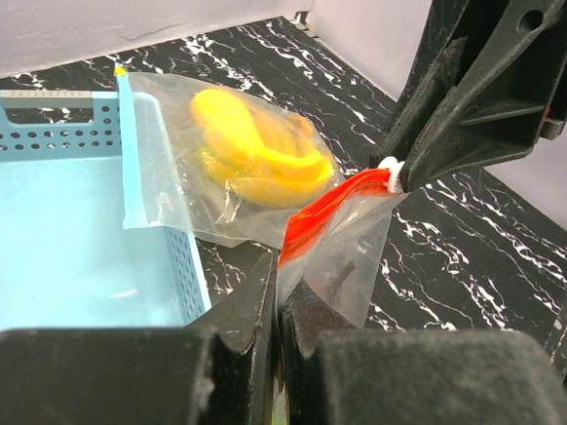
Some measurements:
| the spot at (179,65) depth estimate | 59.8 centimeters |
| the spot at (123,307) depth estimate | 34.8 centimeters |
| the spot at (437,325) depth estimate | 43.3 centimeters |
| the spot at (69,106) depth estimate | 38.8 centimeters |
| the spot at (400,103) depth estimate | 17.4 centimeters |
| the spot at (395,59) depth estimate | 75.0 centimeters |
